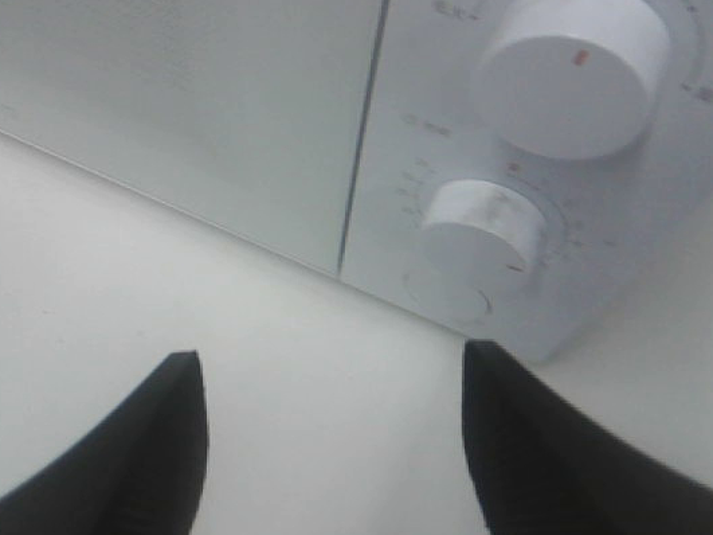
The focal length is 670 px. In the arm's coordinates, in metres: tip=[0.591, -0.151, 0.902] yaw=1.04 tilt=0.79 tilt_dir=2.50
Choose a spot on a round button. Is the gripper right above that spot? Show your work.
Round button: pixel (450, 303)
Going straight down, the gripper lands at: (265, 463)
Error right in the picture ~ 0.070 m
Error up in the picture ~ 0.058 m
Picture right, in the arm's axes = (cos(yaw), sin(yaw)) = (cos(1.04), sin(1.04)) = (0.506, 0.862)
Picture up, in the arm's axes = (-sin(yaw), cos(yaw)) = (-0.862, 0.506)
Move = error right * picture right + error up * picture up = 0.070 * (0.506, 0.862) + 0.058 * (-0.862, 0.506) = (-0.015, 0.090) m
Goal = tip + move = (0.591, -0.151) + (-0.015, 0.090) = (0.576, -0.061) m
Distance to move = sqrt((-0.015)**2 + 0.090**2) = 0.091 m
Lined up (within 0.02 m)? 0.091 >= 0.02, so no
